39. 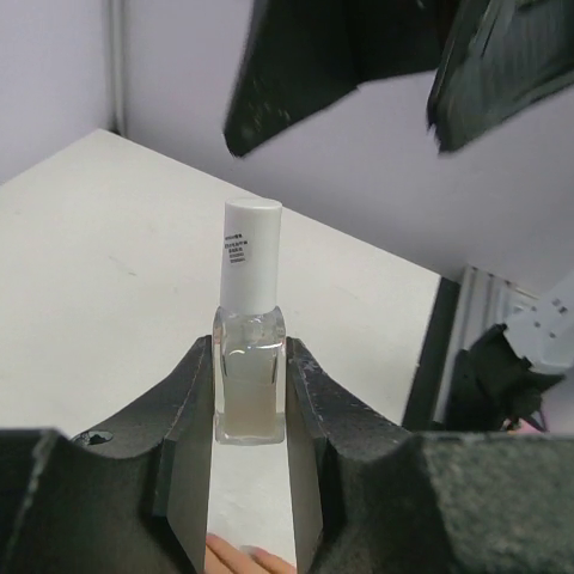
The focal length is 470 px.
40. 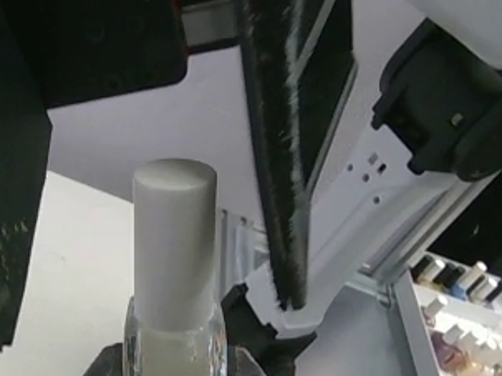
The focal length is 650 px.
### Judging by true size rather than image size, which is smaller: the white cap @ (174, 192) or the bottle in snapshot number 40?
white cap

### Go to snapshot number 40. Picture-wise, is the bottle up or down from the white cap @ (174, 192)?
down

